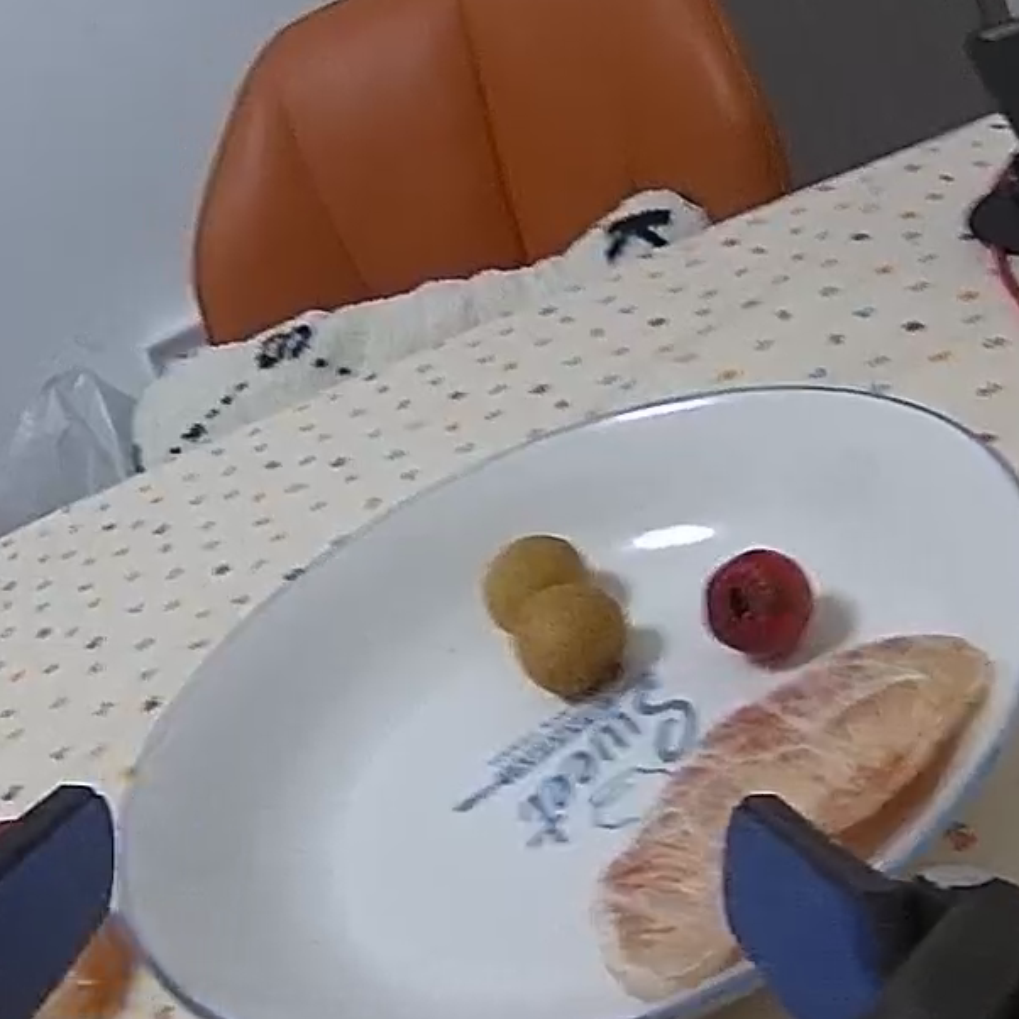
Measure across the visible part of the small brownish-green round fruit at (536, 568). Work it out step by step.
Physical size ≈ 2.6 cm
Edges: (486, 604), (570, 545)
Size in the image = sqrt((570 - 486)^2 + (604 - 545)^2) = 103 px
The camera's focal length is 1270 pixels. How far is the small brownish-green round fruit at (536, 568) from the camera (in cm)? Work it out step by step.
Depth = focal length * physical size / size in the image = 1270 * 2.6 / 103 = 32.1 cm
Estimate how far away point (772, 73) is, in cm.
169.3
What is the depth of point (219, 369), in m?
0.924
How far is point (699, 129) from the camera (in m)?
0.725
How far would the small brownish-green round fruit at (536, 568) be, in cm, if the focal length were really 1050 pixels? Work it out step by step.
Depth = focal length * physical size / size in the image = 1050 * 2.6 / 103 = 26.5 cm
